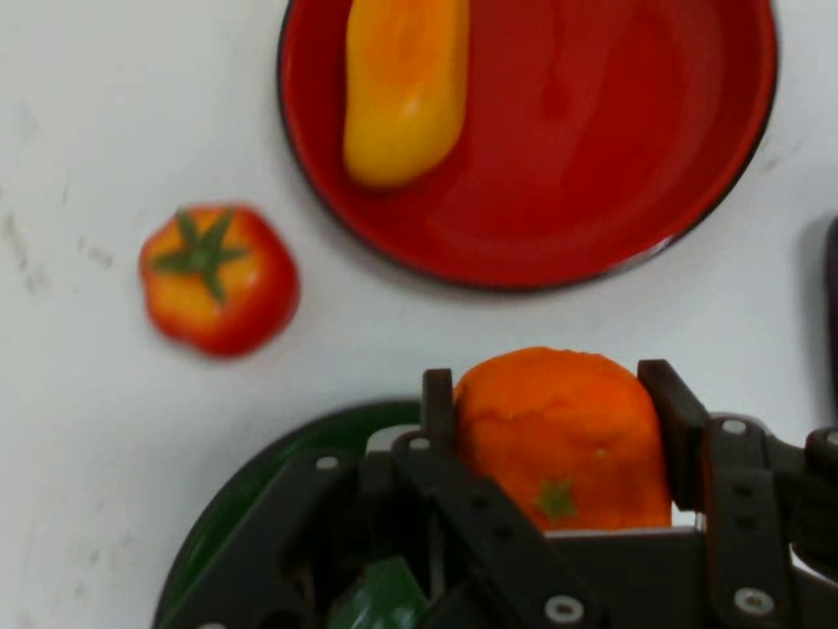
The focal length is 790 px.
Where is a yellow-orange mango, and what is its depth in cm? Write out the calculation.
Position in the image: (402, 80)
Endpoints: (346, 92), (465, 95)
Size in pixels = sqrt((465 - 346)**2 + (95 - 92)**2) = 119 px
Physical size ~ 5.8 cm
Depth = focal length * physical size / size in pixels = 790 * 5.8 / 119 = 38.5 cm
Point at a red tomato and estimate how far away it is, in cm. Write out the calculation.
Position in the image: (218, 278)
Endpoints: (164, 225), (270, 337)
Size in pixels = sqrt((270 - 164)**2 + (337 - 225)**2) = 154 px
Physical size ~ 7.1 cm
Depth = focal length * physical size / size in pixels = 790 * 7.1 / 154 = 36.4 cm
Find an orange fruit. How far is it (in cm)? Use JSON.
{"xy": [564, 433], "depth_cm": 16.0}
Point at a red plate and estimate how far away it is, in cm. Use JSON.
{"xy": [589, 171], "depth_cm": 39.7}
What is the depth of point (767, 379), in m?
0.360
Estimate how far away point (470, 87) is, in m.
0.419
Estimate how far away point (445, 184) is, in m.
0.406
